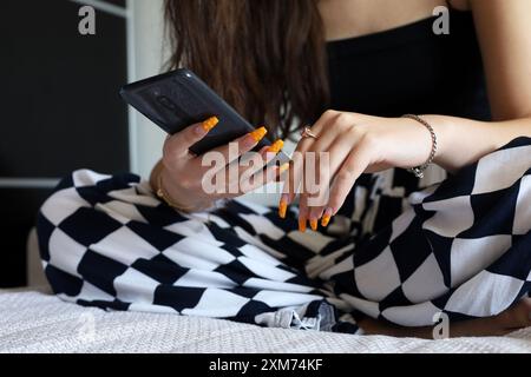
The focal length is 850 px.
Q: What's the as-the-crow-flies distance from the silver bracelet at (432, 152) to the black smartphone at (189, 108)? Round it.
A: 23 cm.
Q: Guess how far the silver bracelet at (432, 152) is from the lens. Round it.
A: 79 cm.
Q: which one is more distant the black smartphone or the black crop top
A: The black crop top.
Q: real length of the black smartphone? Round it.
A: 15 cm.
